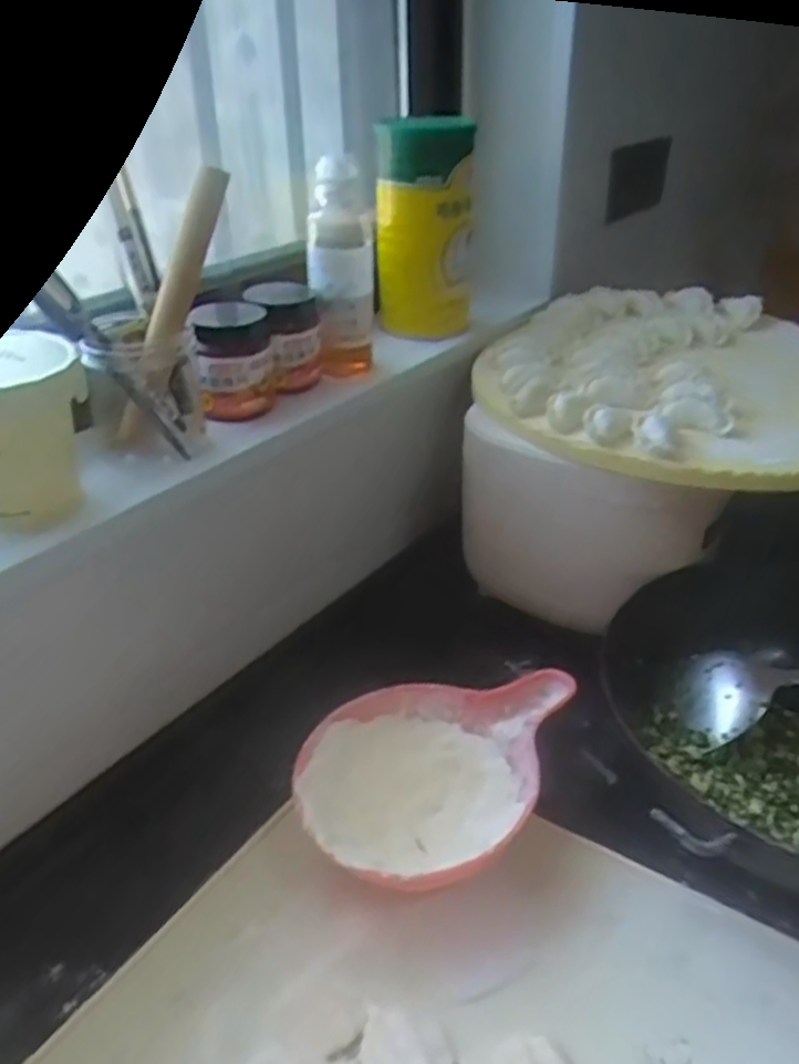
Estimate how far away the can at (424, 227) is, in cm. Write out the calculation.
Opposite edges: (426, 115), (426, 338)
Real size ≈ 23.4 cm
Size in the image = 338 - 115 = 223 px
Focal length ≈ 840 px
Depth = focal length · real size / size in the image = 840 · 23.4 / 223 = 88.1 cm
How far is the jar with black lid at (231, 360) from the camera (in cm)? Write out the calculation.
Opposite edges: (222, 301), (244, 420)
Real size ≈ 10.3 cm
Size in the image = √((244 - 222)² + (420 - 301)²) = 121 px
Depth = focal length · real size / size in the image = 840 · 10.3 / 121 = 71.5 cm
